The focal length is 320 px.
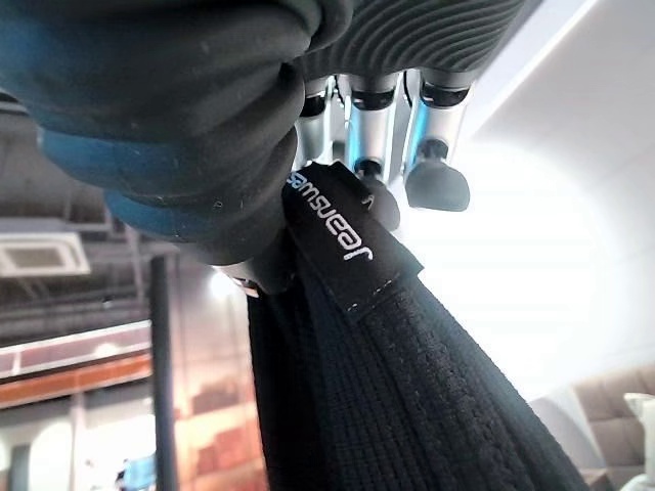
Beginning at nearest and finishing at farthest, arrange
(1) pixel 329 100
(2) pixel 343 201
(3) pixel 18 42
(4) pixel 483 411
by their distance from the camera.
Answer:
(3) pixel 18 42, (4) pixel 483 411, (2) pixel 343 201, (1) pixel 329 100

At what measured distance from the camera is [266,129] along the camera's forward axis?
0.208ft

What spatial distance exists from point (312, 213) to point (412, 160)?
0.239ft

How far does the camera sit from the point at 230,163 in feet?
0.198

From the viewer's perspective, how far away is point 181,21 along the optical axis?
46mm

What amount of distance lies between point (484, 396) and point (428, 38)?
86 millimetres

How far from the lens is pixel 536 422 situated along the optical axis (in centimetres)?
6.8

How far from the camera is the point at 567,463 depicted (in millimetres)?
65

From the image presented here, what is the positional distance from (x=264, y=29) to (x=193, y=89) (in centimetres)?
1.5

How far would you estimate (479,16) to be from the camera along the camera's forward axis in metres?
0.073

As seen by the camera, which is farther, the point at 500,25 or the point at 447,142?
the point at 447,142

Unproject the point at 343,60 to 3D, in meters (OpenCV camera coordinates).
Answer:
(0.008, -0.055, 0.090)

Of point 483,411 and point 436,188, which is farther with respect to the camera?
point 436,188

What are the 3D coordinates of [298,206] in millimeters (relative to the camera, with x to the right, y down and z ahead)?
(-4, -16, 94)

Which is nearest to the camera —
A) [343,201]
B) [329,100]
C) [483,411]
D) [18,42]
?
[18,42]

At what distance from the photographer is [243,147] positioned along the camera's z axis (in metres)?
0.060

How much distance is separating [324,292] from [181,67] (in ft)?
0.177

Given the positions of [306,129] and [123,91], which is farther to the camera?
[306,129]

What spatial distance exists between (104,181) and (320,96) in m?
0.088

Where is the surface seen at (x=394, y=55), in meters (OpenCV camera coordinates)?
(0.022, -0.056, 0.089)

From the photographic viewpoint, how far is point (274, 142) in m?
0.070

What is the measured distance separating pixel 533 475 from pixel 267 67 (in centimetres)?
9.4

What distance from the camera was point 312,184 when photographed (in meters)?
0.100
